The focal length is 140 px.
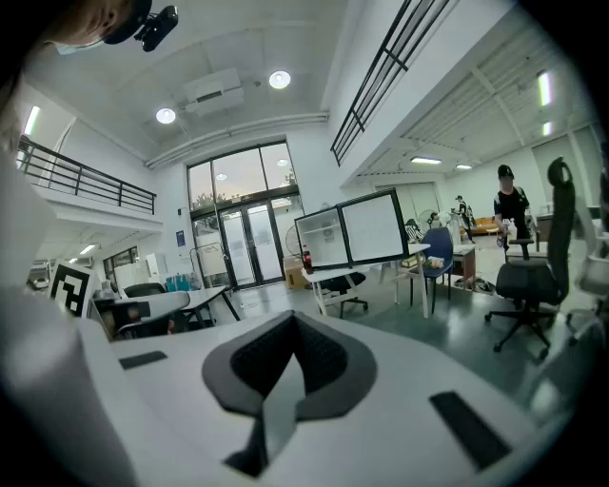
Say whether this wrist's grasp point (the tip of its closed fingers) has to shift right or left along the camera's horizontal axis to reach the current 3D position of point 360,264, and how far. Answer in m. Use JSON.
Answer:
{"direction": "right", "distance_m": 0.446}

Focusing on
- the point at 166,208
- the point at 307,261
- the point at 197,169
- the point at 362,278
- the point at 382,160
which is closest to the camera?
the point at 307,261

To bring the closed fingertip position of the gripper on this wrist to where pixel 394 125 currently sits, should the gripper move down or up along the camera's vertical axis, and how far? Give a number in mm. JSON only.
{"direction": "up", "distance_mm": 1923}

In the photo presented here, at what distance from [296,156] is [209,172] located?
2929 millimetres

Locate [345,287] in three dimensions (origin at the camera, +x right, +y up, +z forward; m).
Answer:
(0.579, -0.550, 1.652)

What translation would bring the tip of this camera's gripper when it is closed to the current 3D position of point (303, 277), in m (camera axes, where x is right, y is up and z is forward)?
(0.124, -0.791, 3.310)

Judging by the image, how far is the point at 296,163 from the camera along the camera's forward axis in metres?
4.035

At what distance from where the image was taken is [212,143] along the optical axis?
12.257 ft

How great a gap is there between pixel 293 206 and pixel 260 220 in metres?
1.085

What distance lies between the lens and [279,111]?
138.00 inches

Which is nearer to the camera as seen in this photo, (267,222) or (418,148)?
(418,148)

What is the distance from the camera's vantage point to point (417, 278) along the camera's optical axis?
49.74 inches

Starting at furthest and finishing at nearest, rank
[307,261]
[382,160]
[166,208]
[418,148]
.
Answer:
[166,208] > [382,160] > [418,148] > [307,261]

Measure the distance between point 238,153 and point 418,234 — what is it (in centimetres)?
577.9

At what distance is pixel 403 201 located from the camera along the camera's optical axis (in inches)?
143.08

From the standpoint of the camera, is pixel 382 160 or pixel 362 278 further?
pixel 382 160

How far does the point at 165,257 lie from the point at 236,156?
13.157 feet

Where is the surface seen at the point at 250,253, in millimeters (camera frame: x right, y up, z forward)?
(-1402, -326, 4123)

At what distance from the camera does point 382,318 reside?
1.410 meters

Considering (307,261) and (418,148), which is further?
(418,148)

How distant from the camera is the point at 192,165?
13.278ft

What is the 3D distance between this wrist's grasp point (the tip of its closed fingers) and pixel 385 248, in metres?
0.962

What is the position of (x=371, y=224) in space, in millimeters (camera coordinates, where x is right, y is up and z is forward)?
(499, 120, 910)

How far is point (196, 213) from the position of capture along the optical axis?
13.084 feet

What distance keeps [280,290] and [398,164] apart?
468.3 centimetres

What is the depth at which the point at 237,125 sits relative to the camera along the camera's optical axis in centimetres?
333.2

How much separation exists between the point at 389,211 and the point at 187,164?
19.602ft
